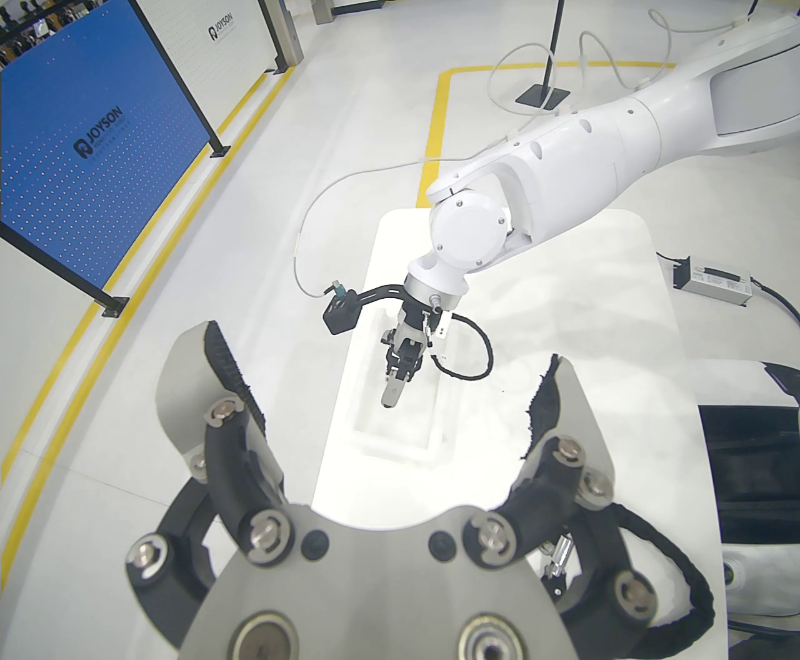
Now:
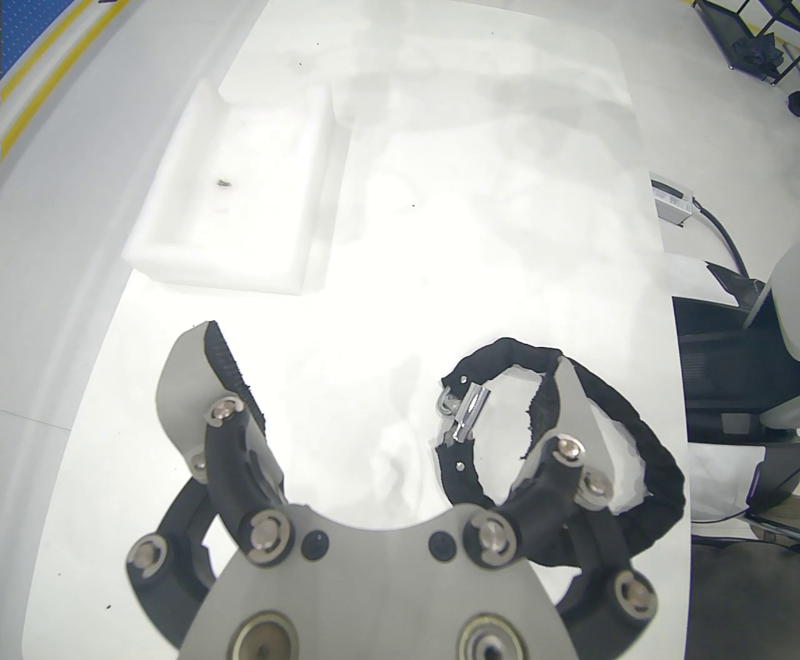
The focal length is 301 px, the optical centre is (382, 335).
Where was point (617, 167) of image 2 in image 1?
[655, 343]
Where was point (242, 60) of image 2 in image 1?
[371, 279]
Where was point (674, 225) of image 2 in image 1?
[737, 306]
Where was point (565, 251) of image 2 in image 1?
[620, 420]
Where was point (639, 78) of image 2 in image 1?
[678, 163]
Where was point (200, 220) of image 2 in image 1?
[367, 411]
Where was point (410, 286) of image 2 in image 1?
[508, 454]
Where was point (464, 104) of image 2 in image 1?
[529, 302]
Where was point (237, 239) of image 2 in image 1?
[391, 424]
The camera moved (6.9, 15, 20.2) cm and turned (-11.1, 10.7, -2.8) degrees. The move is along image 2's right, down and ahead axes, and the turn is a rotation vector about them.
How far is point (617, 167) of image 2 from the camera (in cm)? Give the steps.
Same point in image 1: (655, 343)
Lens distortion: too large to triangulate
Depth by eye ≈ 37.3 cm
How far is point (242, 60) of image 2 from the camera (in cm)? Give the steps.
Same point in image 1: (371, 279)
Lens distortion: too large to triangulate
Depth by eye ≈ 41.1 cm
